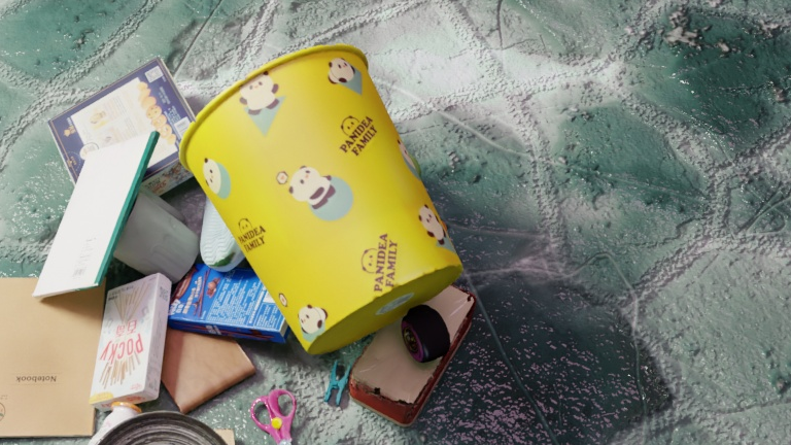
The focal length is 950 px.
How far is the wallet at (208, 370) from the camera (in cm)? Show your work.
Edges: (163, 385), (237, 342)
Physical size ≈ 10.1 cm
Size in the image = sqrt((237 - 163)^2 + (385 - 342)^2) = 86 px
Depth = focal length * physical size / size in the image = 950 * 10.1 / 86 = 111.6 cm
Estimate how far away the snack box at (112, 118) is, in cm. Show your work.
Edges: (71, 179), (190, 108)
Physical size ≈ 18.4 cm
Size in the image = sqrt((190 - 71)^2 + (179 - 108)^2) = 139 px
Depth = focal length * physical size / size in the image = 950 * 18.4 / 139 = 125.8 cm
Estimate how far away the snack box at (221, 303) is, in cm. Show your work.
Edges: (168, 314), (288, 327)
Physical size ≈ 14.3 cm
Size in the image = sqrt((288 - 168)^2 + (327 - 314)^2) = 121 px
Depth = focal length * physical size / size in the image = 950 * 14.3 / 121 = 112.3 cm
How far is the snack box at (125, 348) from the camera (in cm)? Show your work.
Edges: (145, 276), (130, 403)
Physical size ≈ 15.0 cm
Size in the image = sqrt((145 - 130)^2 + (403 - 276)^2) = 128 px
Depth = focal length * physical size / size in the image = 950 * 15.0 / 128 = 111.3 cm
